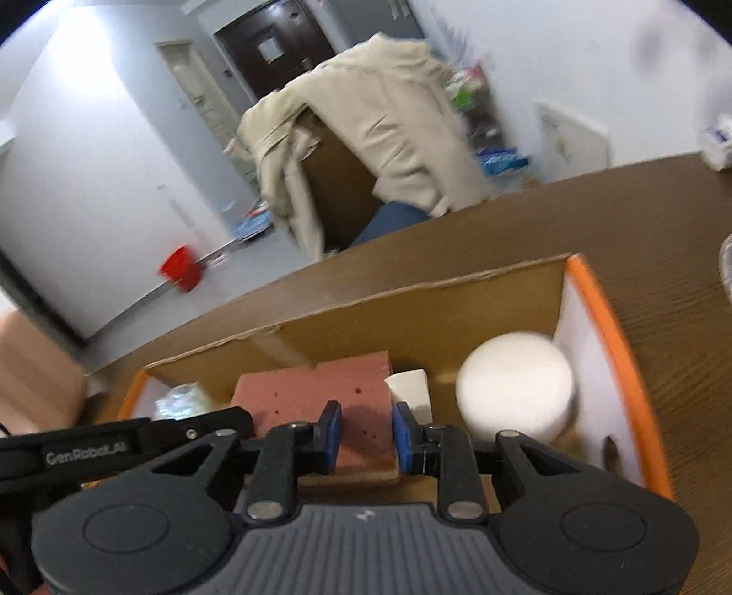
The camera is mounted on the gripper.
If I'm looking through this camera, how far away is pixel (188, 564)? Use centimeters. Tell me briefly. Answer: The distance between the lens and pixel (188, 564) is 3.8 cm.
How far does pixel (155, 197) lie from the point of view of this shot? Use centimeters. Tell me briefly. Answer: The z-distance from the camera to pixel (155, 197) is 212.6 cm.
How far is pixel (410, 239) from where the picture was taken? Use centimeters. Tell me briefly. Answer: The z-distance from the camera to pixel (410, 239) is 31.8 cm.
